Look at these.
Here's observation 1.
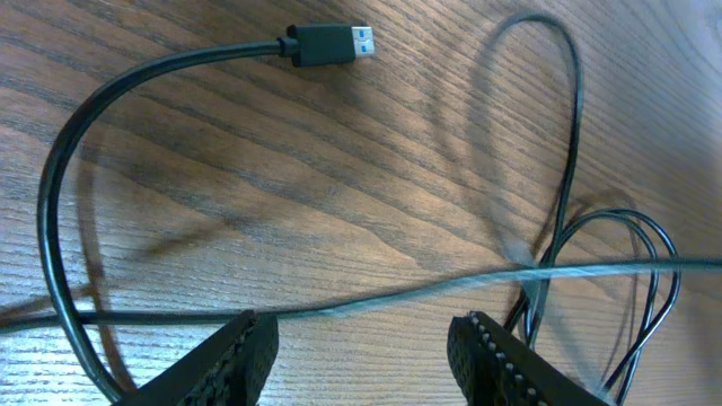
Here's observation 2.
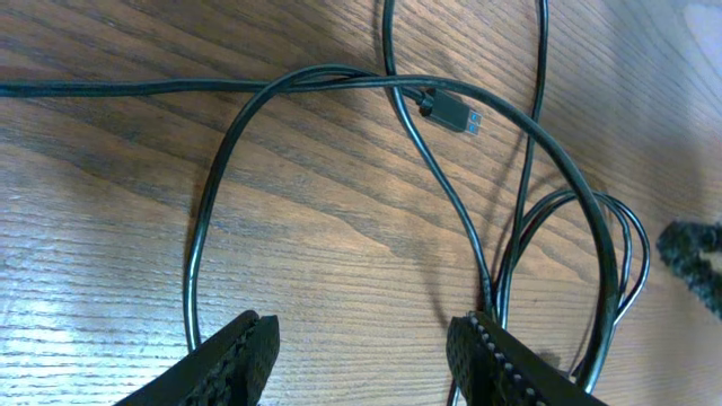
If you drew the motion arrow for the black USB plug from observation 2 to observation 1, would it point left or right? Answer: left
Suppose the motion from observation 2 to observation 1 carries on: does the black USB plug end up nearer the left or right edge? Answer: left
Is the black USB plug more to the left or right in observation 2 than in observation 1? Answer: right
